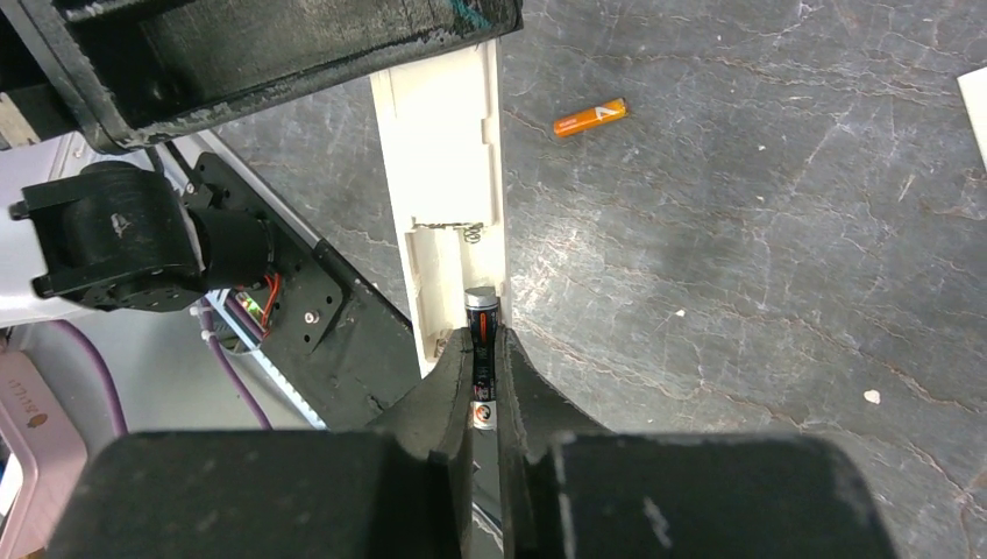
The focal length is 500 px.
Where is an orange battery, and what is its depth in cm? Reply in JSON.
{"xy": [604, 113], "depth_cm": 28.7}
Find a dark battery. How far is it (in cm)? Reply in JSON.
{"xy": [481, 296], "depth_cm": 13.9}
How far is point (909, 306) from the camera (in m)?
0.239
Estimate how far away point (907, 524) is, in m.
0.246
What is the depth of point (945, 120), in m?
0.229
